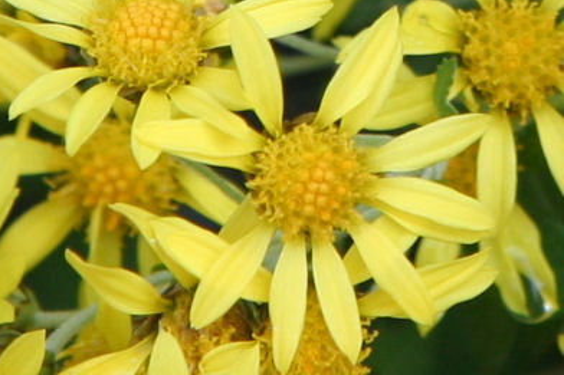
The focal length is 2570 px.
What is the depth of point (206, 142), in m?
0.261
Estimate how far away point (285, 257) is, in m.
0.264
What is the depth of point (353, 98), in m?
0.265
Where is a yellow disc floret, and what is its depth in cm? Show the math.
Pixel: (310, 181)
Edge pixels: (256, 206), (360, 157)
Size in pixels = sqrt((360 - 256)**2 + (206 - 157)**2) = 115 px
Actual size ~ 1.2 cm
Distance from the camera = focal length * actual size / size in pixels = 2570 * 1.2 / 115 = 26.8 cm
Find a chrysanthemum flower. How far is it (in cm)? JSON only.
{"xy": [147, 20], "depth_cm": 27.4}
